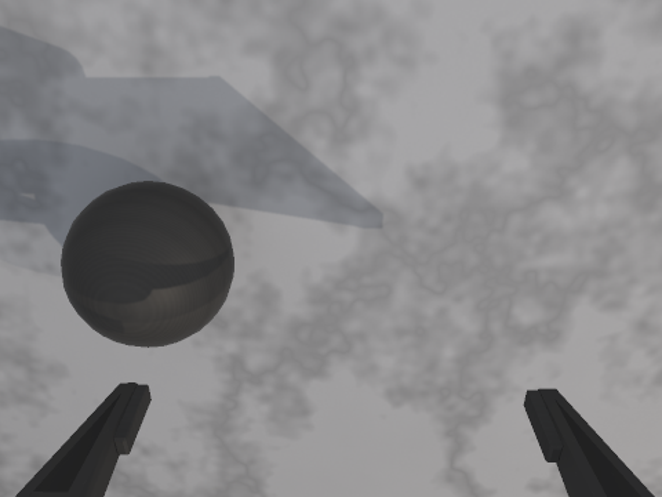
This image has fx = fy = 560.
- Please report the distance between the lens and the ball at column 148, row 264.
- 12.3 centimeters
- depth check: pixel column 128, row 336 vs pixel column 48, row 170, which is farther
- pixel column 48, row 170
- Need depth of pixel column 73, row 410 from the camera.
- 19.8 centimeters
- Where along the depth axis is pixel column 124, row 490, counting from the camera?
- 21.8 centimeters
- I'm trying to figure out if pixel column 407, row 478 or pixel column 235, row 301 is closer to the camera. Which?
- pixel column 235, row 301
